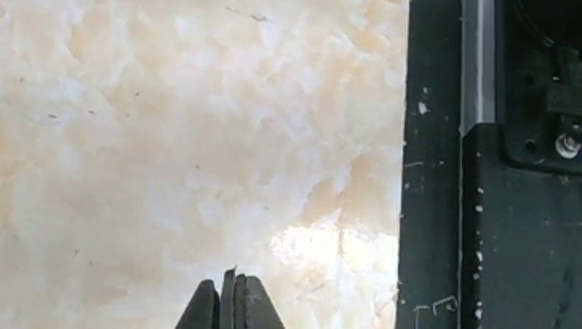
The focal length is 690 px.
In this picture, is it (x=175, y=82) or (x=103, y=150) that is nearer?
(x=103, y=150)

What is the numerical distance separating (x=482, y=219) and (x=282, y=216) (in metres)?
0.106

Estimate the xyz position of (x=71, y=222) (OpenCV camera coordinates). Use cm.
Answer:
(-10.3, 2.7, 31.5)

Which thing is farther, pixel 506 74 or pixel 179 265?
pixel 506 74

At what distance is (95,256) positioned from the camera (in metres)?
0.313

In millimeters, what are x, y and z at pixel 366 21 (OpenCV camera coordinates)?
(41, -79, 396)

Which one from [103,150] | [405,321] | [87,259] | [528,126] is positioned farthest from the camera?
[528,126]

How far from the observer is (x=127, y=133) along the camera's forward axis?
0.337 meters

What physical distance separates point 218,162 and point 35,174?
0.088m

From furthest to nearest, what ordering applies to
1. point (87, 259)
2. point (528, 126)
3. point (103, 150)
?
point (528, 126) > point (103, 150) > point (87, 259)

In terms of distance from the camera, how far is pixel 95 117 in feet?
1.104

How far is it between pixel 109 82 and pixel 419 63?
6.86 inches

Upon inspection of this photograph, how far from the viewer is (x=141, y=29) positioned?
1.178 feet

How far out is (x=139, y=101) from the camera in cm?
34.5

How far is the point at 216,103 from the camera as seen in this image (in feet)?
1.165

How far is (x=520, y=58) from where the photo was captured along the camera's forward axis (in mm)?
399

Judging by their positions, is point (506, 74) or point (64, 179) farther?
point (506, 74)

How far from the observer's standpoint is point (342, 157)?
0.363m

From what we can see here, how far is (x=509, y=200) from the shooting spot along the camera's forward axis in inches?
14.72

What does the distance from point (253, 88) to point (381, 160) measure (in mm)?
77

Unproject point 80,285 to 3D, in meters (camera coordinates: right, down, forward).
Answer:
(-0.097, 0.055, 0.307)

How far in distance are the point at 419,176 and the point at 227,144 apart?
0.108 meters

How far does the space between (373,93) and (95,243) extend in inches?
6.60
